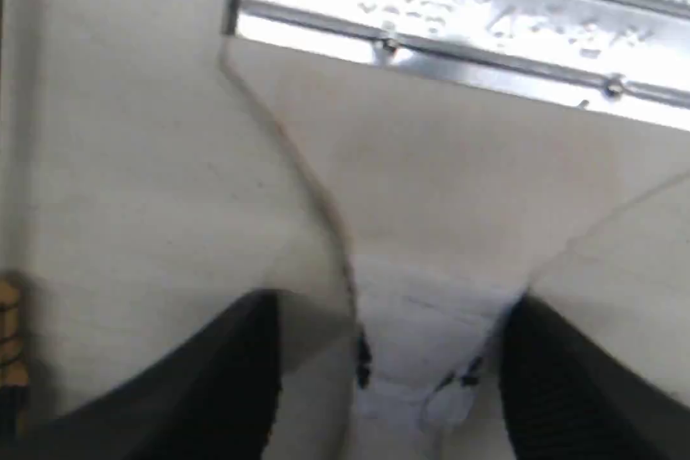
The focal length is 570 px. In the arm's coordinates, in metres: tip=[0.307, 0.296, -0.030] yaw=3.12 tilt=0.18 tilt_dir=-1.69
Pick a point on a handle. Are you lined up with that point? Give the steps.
Handle: at (426, 338)
Spot straight below the gripper: (388, 340)
Error right in the image ≈ 0.007 m
Error up in the image ≈ 0.005 m
Image right, in the arm's axes = (cos(yaw), sin(yaw)) = (cos(3.12), sin(3.12)) = (-1.000, 0.022)
Image up, in the arm's axes = (-sin(yaw), cos(yaw)) = (-0.022, -1.000)
Move = error right * image right + error up * image up = 0.007 * (-1.000, 0.022) + 0.005 * (-0.022, -1.000) = (-0.007, -0.005) m
Goal = tip + move = (0.307, 0.296) + (-0.007, -0.005) = (0.300, 0.291) m
Distance to move = sqrt((-0.007)^2 + (-0.005)^2) = 0.009 m
Lined up (within 0.02 m)? 0.009 < 0.02, so yes
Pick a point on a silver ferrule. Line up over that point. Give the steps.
Silver ferrule: at (487, 56)
Spot straight below the gripper: (388, 340)
Error right in the image ≈ 0.016 m
Error up in the image ≈ 0.058 m
Image right, in the arm's axes = (cos(yaw), sin(yaw)) = (cos(3.12), sin(3.12)) = (-1.000, 0.022)
Image up, in the arm's axes = (-sin(yaw), cos(yaw)) = (-0.022, -1.000)
Move = error right * image right + error up * image up = 0.016 * (-1.000, 0.022) + 0.058 * (-0.022, -1.000) = (-0.017, -0.058) m
Goal = tip + move = (0.307, 0.296) + (-0.017, -0.058) = (0.290, 0.238) m
Distance to move = sqrt((-0.017)^2 + (-0.058)^2) = 0.060 m
Lined up before the move (within 0.02 m)? 0.060 >= 0.02, so no
